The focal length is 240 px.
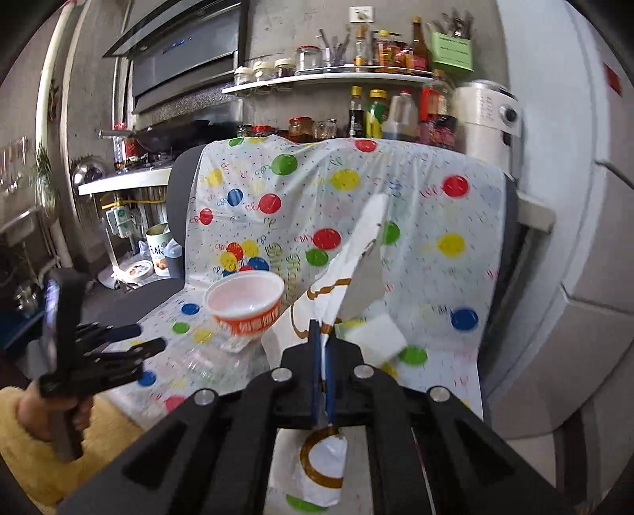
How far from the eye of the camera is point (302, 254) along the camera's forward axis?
0.460m

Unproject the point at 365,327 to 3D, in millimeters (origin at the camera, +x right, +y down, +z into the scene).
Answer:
(78, 98, 383)

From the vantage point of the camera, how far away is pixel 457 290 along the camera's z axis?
0.374 m

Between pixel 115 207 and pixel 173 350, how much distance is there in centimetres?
130.5

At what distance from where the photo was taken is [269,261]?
1.575 ft

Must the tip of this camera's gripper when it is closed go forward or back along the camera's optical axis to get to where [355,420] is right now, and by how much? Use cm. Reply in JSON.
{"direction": "back", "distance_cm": 6.1}

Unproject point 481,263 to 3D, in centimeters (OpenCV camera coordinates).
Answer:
(28.1, -0.7, 35.0)

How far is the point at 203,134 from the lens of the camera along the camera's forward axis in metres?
0.856

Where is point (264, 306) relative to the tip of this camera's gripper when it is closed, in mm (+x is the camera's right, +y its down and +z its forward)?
(-80, 23, 233)

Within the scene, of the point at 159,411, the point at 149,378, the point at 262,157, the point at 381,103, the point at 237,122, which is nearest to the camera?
the point at 159,411

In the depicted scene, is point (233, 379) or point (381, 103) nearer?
point (233, 379)

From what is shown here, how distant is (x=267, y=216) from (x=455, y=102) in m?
0.622

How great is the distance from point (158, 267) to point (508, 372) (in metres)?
1.637

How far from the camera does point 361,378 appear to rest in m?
0.079

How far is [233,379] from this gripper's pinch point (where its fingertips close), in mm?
271

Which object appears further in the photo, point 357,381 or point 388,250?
point 388,250

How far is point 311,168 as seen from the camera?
16.55 inches

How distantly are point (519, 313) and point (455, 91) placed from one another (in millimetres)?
641

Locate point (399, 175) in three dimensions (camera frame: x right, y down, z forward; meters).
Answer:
(0.144, -0.159, 0.386)

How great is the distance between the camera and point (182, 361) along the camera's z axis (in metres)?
0.353

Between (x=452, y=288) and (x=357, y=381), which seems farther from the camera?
(x=452, y=288)

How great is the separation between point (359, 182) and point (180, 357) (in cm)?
44.3

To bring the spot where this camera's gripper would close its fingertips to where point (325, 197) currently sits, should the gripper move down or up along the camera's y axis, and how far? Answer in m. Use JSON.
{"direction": "up", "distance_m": 0.160}

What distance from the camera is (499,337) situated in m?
0.541

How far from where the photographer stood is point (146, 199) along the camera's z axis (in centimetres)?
129.0

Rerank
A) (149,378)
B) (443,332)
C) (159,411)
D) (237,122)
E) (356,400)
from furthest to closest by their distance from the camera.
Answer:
1. (237,122)
2. (443,332)
3. (149,378)
4. (159,411)
5. (356,400)

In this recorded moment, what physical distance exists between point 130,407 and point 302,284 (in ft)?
1.300
